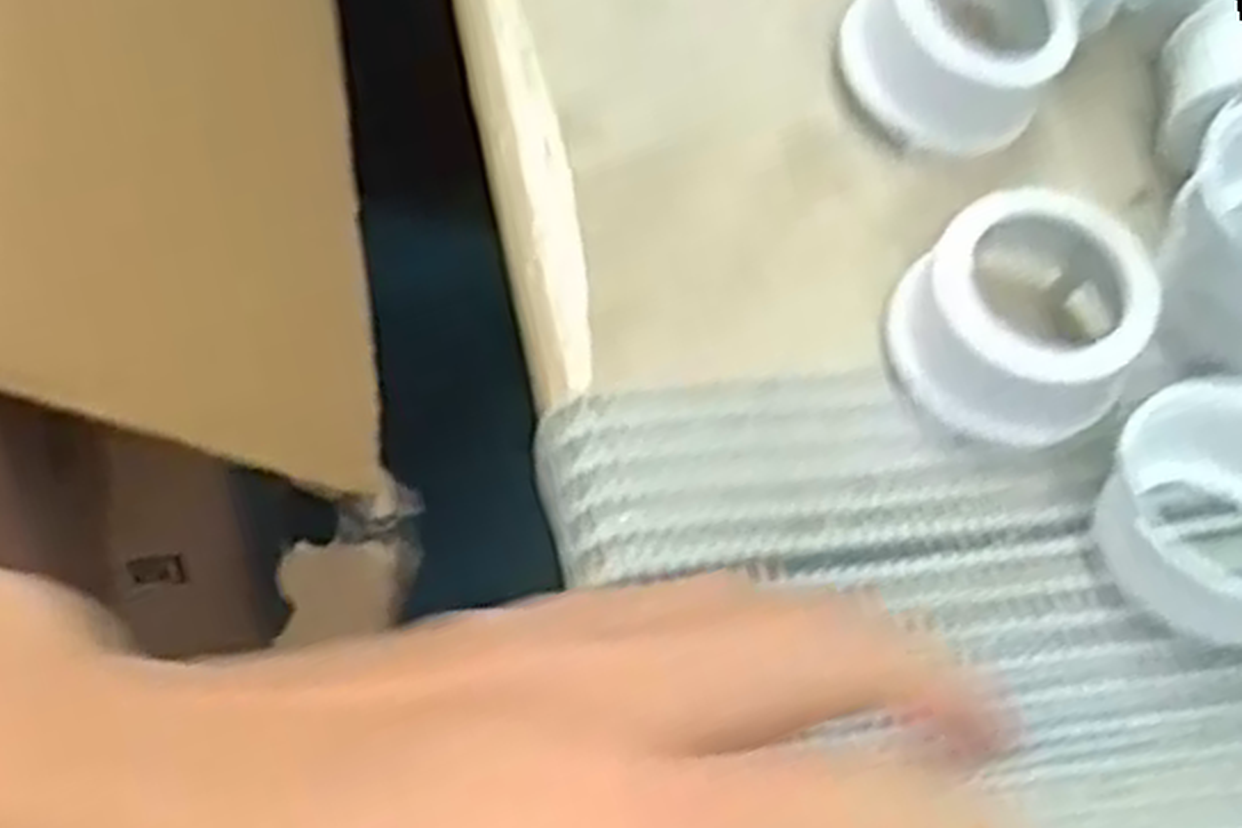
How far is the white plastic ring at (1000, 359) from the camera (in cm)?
31.4
